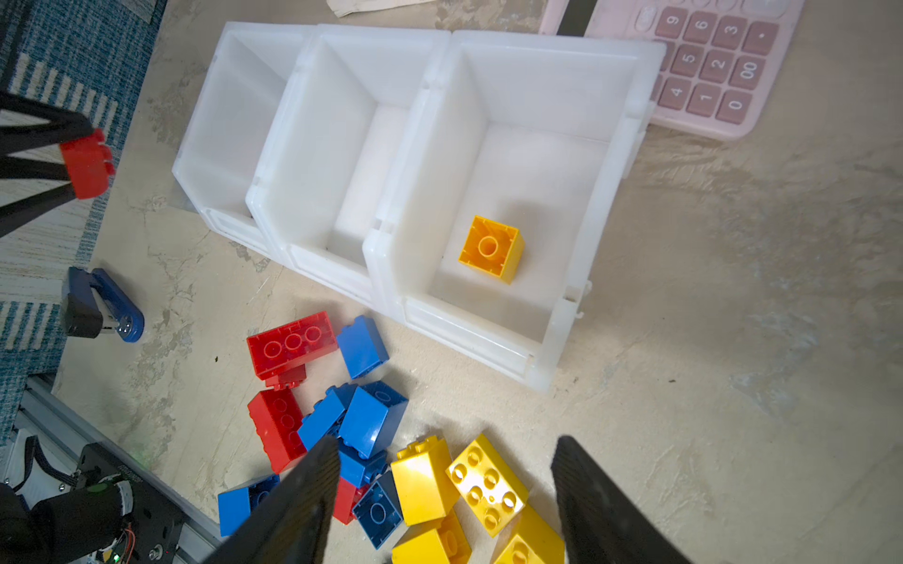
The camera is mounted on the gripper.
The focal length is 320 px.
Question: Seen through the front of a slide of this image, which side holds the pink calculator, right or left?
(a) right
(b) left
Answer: (a) right

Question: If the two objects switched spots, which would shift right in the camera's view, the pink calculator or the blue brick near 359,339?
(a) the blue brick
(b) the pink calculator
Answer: (a) the blue brick

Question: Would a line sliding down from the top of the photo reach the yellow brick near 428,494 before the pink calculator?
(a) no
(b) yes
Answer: (a) no

